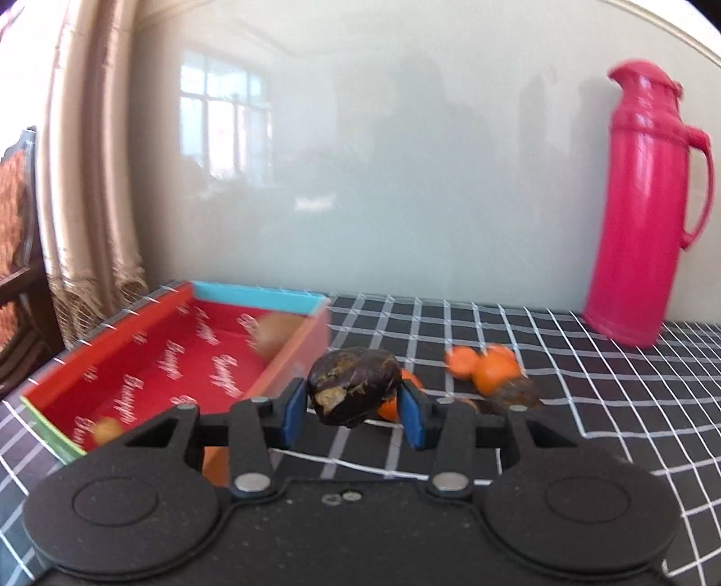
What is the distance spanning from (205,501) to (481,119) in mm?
494

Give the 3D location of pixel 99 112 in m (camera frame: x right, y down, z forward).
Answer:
(-0.456, -0.349, 0.394)

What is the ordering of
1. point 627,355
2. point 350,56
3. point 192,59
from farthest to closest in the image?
point 192,59, point 350,56, point 627,355

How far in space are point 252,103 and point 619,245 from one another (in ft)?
1.872

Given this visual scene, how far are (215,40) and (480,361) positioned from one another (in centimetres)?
62.3

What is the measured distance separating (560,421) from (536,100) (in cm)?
41.5

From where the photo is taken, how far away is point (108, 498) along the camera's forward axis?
0.041 m

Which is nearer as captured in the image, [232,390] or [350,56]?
[232,390]

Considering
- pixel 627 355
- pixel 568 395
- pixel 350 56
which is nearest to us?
pixel 568 395

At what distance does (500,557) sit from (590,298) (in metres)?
0.483

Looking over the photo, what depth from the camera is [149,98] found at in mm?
462

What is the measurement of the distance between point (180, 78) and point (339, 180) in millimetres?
368

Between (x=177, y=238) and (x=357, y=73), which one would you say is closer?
(x=357, y=73)

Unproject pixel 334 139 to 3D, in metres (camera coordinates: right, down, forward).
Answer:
(-0.027, -0.244, 0.445)

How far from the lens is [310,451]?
218 millimetres

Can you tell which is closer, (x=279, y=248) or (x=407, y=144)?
(x=407, y=144)

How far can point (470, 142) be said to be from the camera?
40.6cm

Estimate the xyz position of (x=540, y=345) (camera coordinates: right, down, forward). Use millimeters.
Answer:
(218, 45, 346)

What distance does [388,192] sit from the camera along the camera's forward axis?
0.460 metres

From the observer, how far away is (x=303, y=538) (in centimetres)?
4.3

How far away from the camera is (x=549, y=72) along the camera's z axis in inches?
12.98

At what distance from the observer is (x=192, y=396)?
0.259 metres

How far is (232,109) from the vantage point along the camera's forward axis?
0.451 metres
